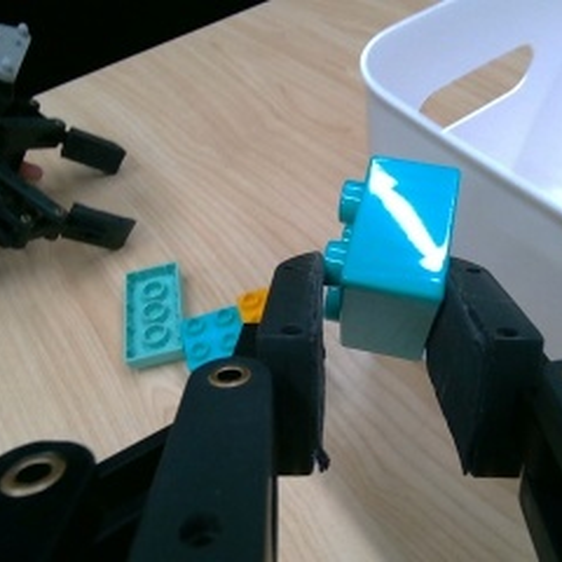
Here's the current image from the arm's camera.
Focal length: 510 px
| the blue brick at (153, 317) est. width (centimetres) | 3.3 |
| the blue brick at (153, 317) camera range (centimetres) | 28.5 |
